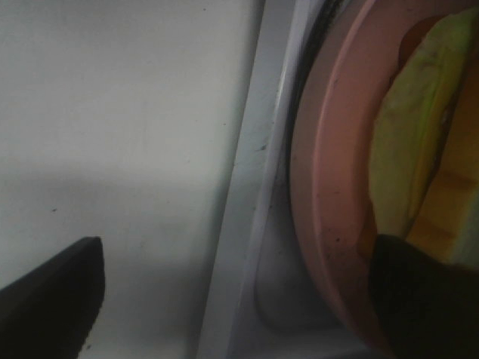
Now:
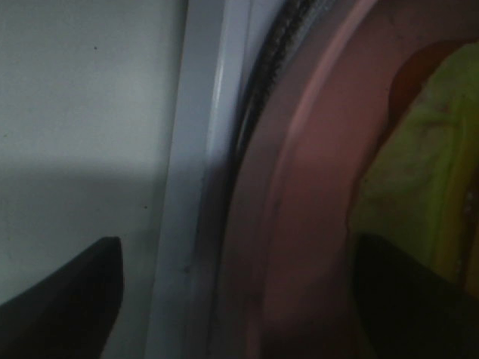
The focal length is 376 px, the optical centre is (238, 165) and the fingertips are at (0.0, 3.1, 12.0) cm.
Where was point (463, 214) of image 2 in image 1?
[440, 124]
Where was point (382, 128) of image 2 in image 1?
[394, 69]
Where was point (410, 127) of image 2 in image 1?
[413, 65]
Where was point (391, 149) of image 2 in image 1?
[401, 79]
